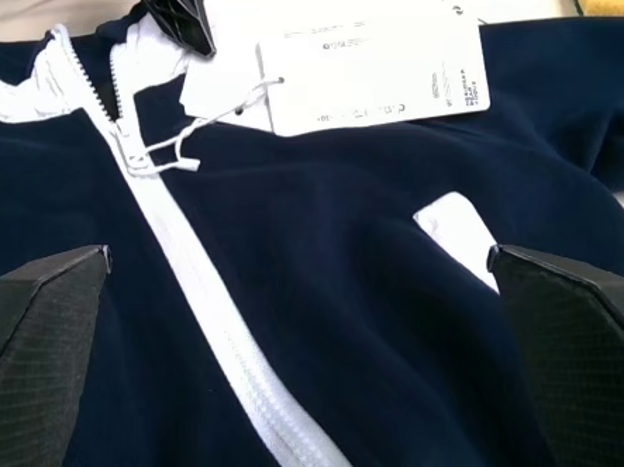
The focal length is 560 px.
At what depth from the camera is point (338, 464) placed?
148mm

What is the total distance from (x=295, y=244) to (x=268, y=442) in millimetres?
75

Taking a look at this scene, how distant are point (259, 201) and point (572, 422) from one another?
15.8 centimetres

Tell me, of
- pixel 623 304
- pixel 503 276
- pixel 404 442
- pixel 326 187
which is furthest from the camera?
pixel 326 187

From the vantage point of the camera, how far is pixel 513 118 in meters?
0.28

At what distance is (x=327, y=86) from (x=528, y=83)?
107 mm

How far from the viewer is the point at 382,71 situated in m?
0.28

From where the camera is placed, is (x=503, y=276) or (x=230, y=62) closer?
(x=503, y=276)

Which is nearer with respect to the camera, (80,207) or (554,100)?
(80,207)

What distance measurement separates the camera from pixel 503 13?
394 millimetres

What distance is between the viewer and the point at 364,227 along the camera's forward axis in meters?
0.22

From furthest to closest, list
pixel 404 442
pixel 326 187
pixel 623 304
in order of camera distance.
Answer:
pixel 326 187 → pixel 404 442 → pixel 623 304

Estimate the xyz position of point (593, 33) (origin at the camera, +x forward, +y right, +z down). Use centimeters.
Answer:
(31.6, 15.4, -11.1)

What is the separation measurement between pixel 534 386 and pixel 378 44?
22.5 centimetres

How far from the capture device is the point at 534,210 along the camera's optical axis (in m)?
0.23

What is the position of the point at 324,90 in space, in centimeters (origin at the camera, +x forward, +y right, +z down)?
(27.3, 0.6, -7.1)

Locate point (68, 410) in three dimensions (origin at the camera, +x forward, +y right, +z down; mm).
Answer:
(78, -35, 26)

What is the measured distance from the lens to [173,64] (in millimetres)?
286

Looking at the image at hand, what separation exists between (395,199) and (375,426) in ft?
0.34

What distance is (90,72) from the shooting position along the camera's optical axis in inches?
10.96

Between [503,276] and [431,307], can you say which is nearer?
[503,276]

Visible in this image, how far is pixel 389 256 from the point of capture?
8.12 inches

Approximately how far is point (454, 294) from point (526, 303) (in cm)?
9.6
